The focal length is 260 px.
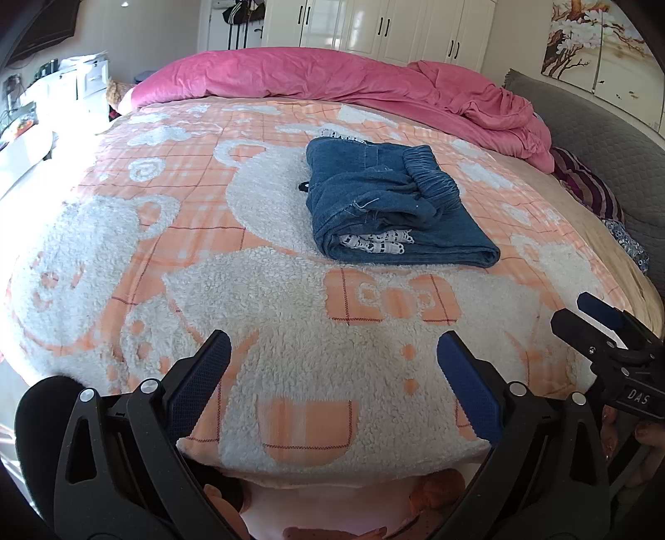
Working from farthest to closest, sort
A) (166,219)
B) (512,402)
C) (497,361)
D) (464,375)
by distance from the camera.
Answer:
(166,219)
(497,361)
(464,375)
(512,402)

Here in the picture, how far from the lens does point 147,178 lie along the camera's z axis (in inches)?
9.99

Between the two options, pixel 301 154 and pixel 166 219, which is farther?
pixel 301 154

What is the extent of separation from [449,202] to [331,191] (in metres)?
0.105

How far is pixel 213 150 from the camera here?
1.032 feet

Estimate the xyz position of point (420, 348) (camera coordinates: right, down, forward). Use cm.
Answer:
(5.8, 5.5, 15.6)

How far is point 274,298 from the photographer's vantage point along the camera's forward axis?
165 millimetres

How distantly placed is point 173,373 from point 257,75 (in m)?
0.881

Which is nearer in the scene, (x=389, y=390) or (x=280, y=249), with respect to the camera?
(x=389, y=390)

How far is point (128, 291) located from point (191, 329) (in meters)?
0.064

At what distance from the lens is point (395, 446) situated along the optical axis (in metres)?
0.120

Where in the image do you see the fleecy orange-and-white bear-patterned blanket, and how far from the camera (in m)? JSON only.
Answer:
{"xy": [291, 357], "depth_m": 0.142}

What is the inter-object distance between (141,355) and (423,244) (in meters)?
0.230

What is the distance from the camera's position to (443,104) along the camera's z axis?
2.317ft

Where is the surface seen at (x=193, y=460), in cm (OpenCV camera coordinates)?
(-8.4, 11.9, 10.5)

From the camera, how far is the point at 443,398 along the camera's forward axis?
13.6 centimetres

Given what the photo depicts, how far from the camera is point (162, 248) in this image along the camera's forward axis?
17.6cm

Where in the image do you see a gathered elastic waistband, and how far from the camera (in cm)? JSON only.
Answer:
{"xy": [431, 176], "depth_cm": 20.2}

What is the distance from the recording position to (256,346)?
143 mm
